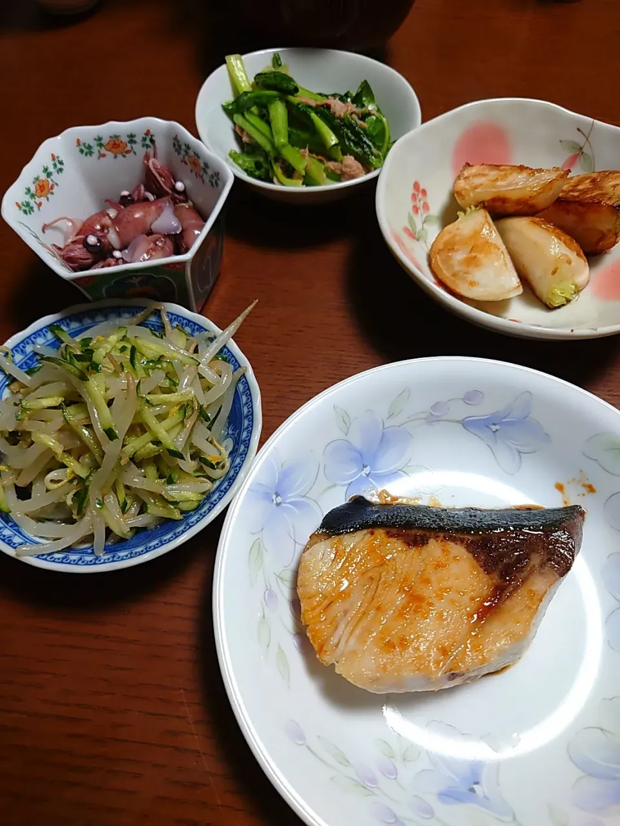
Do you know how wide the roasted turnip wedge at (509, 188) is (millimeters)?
25
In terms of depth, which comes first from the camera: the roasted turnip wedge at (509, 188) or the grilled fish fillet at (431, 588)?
grilled fish fillet
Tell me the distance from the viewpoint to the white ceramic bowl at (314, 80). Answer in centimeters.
43.5
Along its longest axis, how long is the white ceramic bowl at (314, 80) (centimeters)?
12.5
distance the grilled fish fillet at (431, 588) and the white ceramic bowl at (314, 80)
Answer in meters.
0.310
